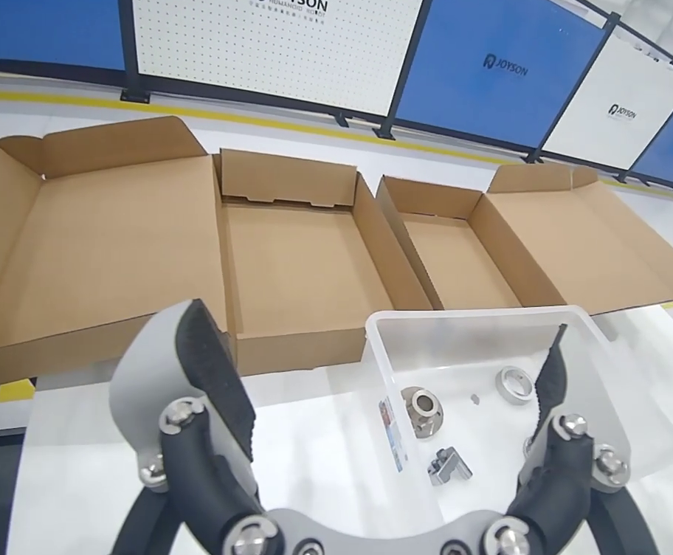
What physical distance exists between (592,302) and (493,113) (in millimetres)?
2086

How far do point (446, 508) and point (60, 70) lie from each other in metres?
2.348

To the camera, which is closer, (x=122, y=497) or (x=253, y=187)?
(x=122, y=497)

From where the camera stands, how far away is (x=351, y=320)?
441mm

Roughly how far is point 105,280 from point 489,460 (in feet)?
1.439

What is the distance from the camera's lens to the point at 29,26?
1613 mm

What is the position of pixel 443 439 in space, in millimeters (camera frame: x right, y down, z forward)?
(114, 173, 354)

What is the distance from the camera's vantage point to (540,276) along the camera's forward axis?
20.08 inches

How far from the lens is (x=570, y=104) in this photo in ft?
7.514

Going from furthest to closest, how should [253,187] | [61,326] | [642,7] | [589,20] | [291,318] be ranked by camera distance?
[642,7], [589,20], [253,187], [291,318], [61,326]

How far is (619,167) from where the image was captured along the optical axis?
8.848 feet

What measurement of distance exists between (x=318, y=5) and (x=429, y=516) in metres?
2.056

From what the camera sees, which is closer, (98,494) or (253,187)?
(98,494)

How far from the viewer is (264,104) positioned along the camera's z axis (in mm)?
1986

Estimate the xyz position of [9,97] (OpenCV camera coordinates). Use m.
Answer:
(-1.530, -0.843, 1.712)

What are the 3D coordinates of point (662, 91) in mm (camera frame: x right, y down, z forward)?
(2358, -1372, 2363)

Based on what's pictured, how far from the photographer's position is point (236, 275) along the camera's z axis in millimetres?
456

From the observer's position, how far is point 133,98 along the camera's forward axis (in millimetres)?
1871

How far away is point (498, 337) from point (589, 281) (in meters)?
0.201

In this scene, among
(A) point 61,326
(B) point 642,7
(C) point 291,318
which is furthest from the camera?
(B) point 642,7

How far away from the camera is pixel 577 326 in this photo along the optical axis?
40.6cm

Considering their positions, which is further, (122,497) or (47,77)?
(47,77)

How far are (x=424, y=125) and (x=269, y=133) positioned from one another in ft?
2.992
